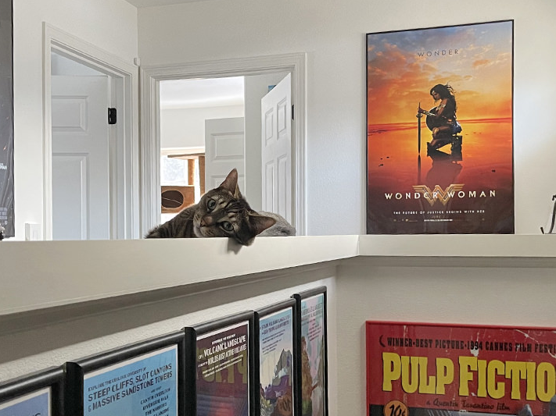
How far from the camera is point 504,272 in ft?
7.50

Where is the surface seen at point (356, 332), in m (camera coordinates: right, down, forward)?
(0.28, 0.45, 2.41)

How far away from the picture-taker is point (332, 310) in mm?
2387

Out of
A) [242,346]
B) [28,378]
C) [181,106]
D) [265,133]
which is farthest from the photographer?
[181,106]

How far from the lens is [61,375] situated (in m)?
0.91

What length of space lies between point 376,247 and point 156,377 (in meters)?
1.24

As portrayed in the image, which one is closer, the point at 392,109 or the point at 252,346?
the point at 252,346

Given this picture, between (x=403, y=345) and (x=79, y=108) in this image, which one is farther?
(x=79, y=108)

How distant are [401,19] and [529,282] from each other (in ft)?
6.63

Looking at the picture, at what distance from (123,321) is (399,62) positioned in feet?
9.88

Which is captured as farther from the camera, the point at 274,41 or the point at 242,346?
the point at 274,41

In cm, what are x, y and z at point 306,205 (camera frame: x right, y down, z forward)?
(16, -1, 391)

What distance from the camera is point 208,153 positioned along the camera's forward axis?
6282 mm

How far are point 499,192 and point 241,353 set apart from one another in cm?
250

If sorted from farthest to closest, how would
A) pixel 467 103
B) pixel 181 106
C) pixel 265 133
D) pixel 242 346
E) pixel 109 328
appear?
pixel 181 106
pixel 265 133
pixel 467 103
pixel 242 346
pixel 109 328

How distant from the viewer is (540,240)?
2143mm

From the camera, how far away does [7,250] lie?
2.10 feet

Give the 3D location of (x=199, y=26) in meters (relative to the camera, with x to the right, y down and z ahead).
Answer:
(-0.48, -1.10, 4.11)

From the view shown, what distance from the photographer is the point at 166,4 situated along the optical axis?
4132 millimetres

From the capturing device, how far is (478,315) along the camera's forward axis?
2.31 metres

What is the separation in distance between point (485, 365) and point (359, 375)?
16.6 inches

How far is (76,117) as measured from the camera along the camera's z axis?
13.4ft

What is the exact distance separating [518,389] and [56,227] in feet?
9.35
